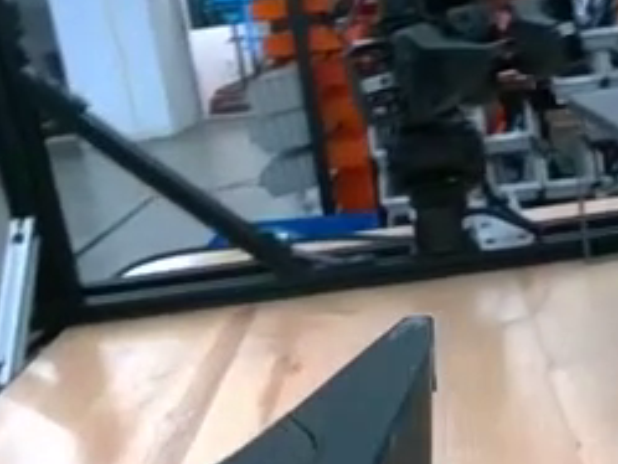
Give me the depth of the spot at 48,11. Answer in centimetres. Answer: roughly 491 centimeters
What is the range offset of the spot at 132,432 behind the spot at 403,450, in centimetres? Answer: roughly 48 centimeters
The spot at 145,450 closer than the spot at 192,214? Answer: yes
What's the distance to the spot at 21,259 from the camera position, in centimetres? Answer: roughly 73 centimeters
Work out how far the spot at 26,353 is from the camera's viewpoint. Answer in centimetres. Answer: roughly 73 centimeters
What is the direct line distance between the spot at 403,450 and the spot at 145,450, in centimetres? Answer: roughly 48 centimeters
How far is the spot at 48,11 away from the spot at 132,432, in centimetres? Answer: roughly 477 centimeters
